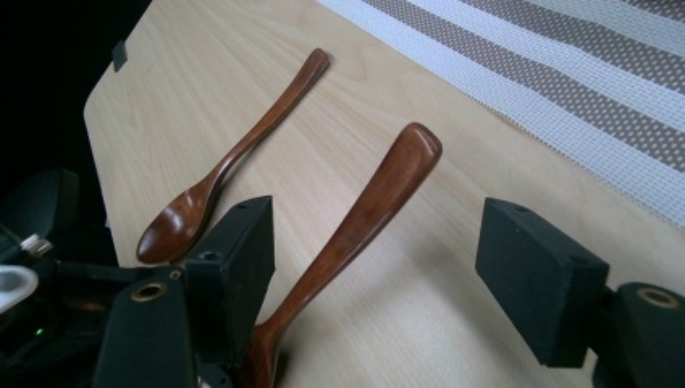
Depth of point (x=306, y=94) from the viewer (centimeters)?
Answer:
about 22.2 centimeters
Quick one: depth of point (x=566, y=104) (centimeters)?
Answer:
about 13.8 centimeters
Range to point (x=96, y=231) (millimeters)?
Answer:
about 350 millimeters
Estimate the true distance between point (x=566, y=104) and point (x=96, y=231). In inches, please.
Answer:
about 15.9 inches
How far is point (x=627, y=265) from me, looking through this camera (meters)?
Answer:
about 0.115 meters
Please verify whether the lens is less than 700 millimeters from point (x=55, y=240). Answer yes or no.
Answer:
yes
